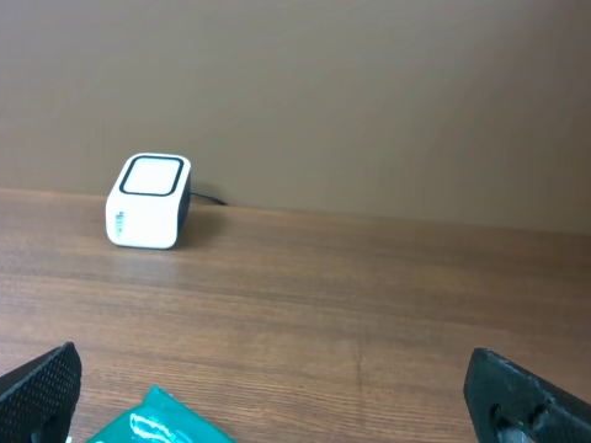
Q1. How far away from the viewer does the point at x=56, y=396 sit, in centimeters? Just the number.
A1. 8.2

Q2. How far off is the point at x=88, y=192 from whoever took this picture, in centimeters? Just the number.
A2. 63.5

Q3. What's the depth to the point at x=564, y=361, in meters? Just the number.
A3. 0.385

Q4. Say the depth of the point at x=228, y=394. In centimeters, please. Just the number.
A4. 30.9

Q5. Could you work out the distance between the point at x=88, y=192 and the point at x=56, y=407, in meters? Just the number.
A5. 0.631

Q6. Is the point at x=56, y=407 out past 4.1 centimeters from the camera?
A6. yes

